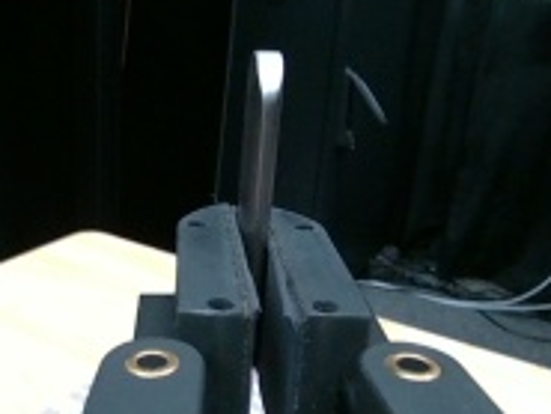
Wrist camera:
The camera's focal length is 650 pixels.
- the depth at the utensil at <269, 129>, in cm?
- roughly 9.5 centimetres
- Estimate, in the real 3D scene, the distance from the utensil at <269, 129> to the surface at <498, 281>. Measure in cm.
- roughly 211.2 centimetres
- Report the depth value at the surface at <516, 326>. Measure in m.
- roughly 1.903 metres
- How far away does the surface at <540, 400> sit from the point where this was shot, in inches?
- roughly 18.2 inches
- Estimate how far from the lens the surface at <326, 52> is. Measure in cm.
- roughly 152.0 centimetres
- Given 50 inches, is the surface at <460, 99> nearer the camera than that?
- no
